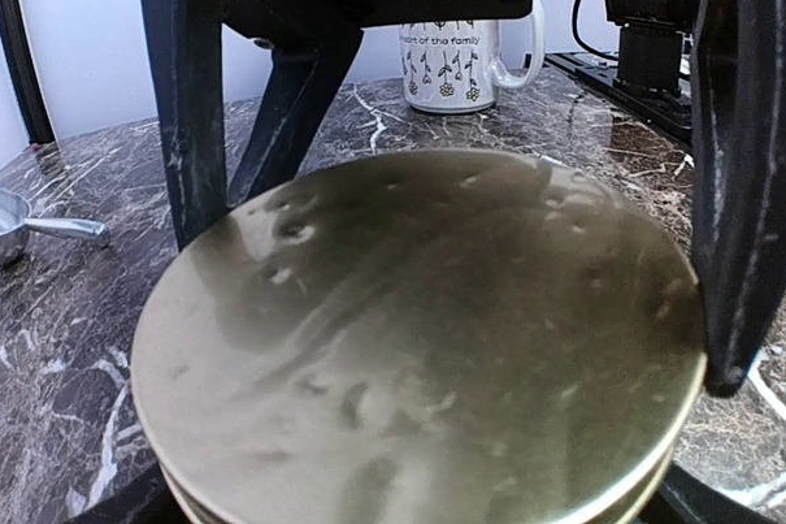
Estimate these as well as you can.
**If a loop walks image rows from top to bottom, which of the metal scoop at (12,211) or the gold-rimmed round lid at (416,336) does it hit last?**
the gold-rimmed round lid

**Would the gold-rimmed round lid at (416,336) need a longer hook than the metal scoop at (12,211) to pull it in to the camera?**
no

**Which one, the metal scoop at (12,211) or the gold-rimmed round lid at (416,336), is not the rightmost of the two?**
the metal scoop

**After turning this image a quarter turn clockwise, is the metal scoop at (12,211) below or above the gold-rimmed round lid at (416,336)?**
above

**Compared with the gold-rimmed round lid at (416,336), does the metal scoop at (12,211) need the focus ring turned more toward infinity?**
yes

